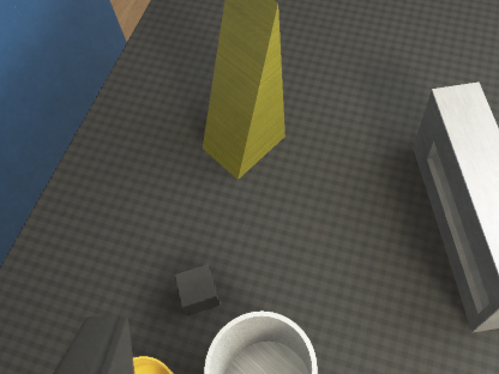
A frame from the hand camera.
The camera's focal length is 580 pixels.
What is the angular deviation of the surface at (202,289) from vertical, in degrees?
90

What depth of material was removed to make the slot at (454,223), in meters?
0.005

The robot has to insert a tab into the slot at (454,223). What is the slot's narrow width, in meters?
0.030

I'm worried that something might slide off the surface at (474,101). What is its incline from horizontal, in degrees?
0

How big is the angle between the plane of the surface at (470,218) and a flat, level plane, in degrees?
90

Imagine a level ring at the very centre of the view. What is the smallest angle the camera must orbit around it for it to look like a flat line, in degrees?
64

